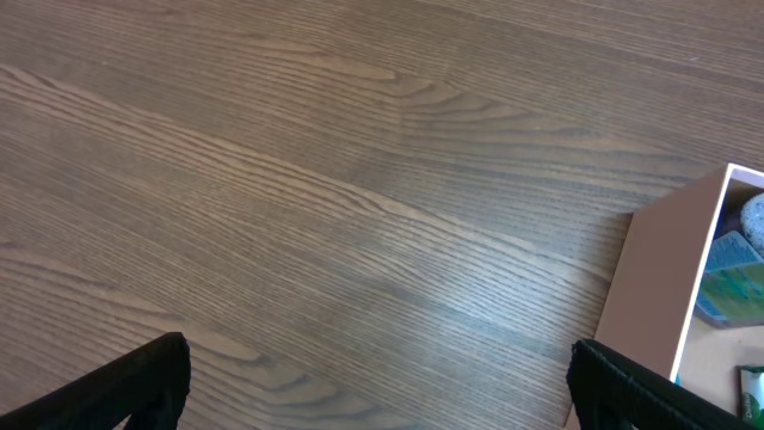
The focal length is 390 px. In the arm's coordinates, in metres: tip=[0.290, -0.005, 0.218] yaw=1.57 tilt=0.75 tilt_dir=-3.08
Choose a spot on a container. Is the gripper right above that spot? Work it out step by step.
Container: at (657, 287)
Going straight down, the gripper lands at: (398, 338)
Offset right in the picture ≈ 0.166 m
Offset up in the picture ≈ 0.033 m
Picture right, in the arm's axes = (cos(yaw), sin(yaw)) = (cos(1.57), sin(1.57)) = (0.001, 1.000)
Picture up, in the arm's axes = (-sin(yaw), cos(yaw)) = (-1.000, 0.001)
Move = offset right × picture right + offset up × picture up = 0.166 × (0.001, 1.000) + 0.033 × (-1.000, 0.001) = (-0.033, 0.166) m
Goal = tip + move = (0.290, -0.005) + (-0.033, 0.166) = (0.257, 0.161) m
Distance to move = √((-0.033)² + 0.166²) = 0.169 m
Lined up (within 0.02 m)? 0.169 ≥ 0.02, so no
